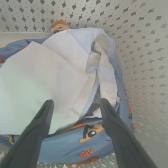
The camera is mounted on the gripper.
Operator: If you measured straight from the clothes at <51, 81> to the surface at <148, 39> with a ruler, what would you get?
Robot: Roughly 145 millimetres.
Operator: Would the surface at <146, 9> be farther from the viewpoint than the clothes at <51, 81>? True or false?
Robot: true
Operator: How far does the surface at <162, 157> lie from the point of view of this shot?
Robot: The depth is 151 millimetres.
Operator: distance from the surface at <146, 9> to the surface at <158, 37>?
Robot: Roughly 40 millimetres in a straight line.
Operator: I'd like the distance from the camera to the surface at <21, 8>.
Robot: The surface at <21, 8> sits about 131 millimetres away.
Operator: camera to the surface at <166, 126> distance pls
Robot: The camera is 159 millimetres from the surface at <166, 126>.
